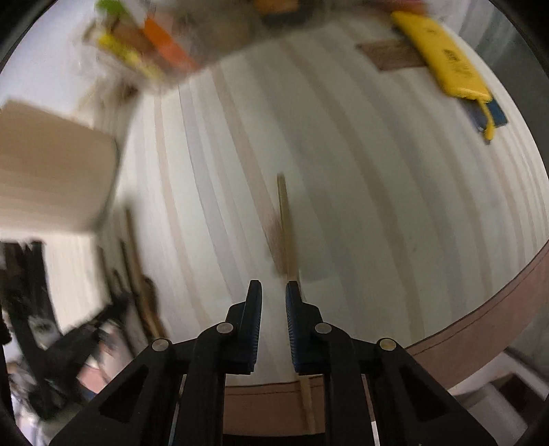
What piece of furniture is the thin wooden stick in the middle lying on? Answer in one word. Table
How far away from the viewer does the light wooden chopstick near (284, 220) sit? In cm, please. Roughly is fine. 16 cm
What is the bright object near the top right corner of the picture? A yellow packet or bag
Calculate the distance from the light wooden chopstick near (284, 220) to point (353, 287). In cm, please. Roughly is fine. 7 cm
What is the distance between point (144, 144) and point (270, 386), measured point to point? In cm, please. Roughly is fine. 29 cm
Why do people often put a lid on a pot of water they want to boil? The lid traps heat, so the water boils sooner.
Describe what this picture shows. A dark gripper with two fingers is held above a striped surface with a thin wooden stick in the middle, a yellow packet at the top right, and a blurry pale object and more sticks at the left.
